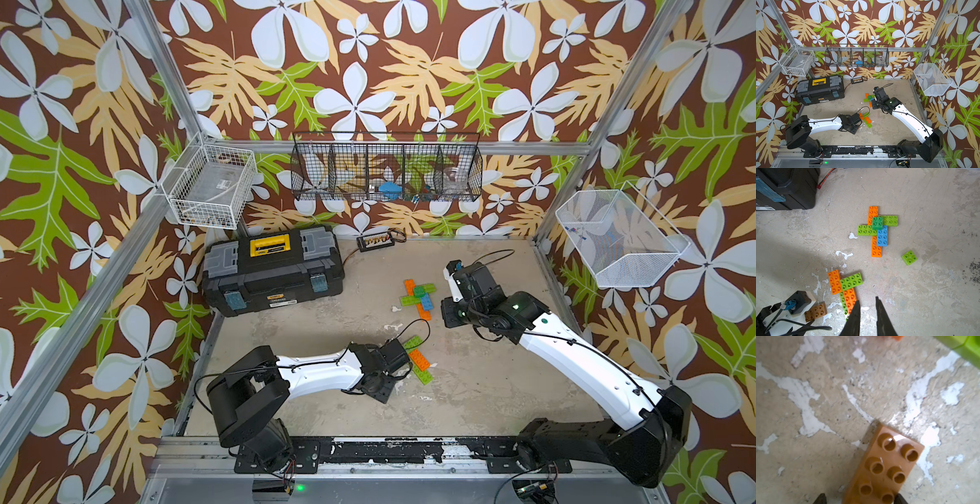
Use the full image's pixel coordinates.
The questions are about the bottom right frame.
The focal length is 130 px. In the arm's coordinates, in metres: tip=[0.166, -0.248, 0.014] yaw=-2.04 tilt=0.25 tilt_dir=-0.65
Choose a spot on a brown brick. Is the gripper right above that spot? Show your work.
Brown brick: pixel (881, 472)
Spot straight below the gripper: (861, 501)
Offset right in the picture ≈ 0.013 m
Offset up in the picture ≈ 0.026 m
Picture right, in the arm's axes = (cos(yaw), sin(yaw)) = (cos(-2.04), sin(-2.04)) = (-0.452, -0.892)
Picture up, in the arm's axes = (-sin(yaw), cos(yaw)) = (0.892, -0.452)
Move = offset right × picture right + offset up × picture up = 0.013 × (-0.452, -0.892) + 0.026 × (0.892, -0.452) = (0.017, -0.023) m
Goal = tip + move = (0.166, -0.248) + (0.017, -0.023) = (0.183, -0.271) m
Distance to move = √(0.017² + (-0.023)²) = 0.029 m
Lined up (within 0.02 m)? 0.029 ≥ 0.02, so no
